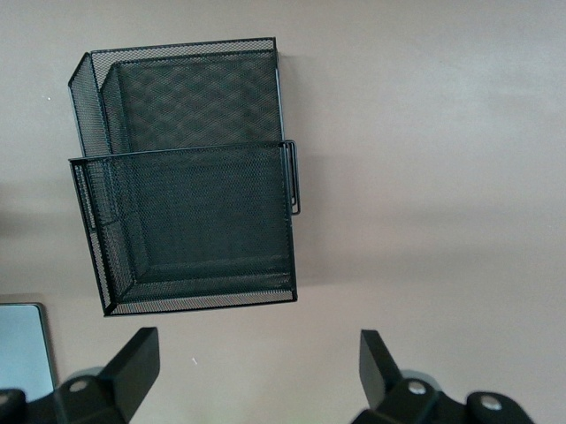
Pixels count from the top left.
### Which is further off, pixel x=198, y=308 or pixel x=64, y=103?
Pixel x=64, y=103

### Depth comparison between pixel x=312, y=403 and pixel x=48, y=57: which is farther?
Pixel x=312, y=403

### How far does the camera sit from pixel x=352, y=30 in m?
About 0.502m

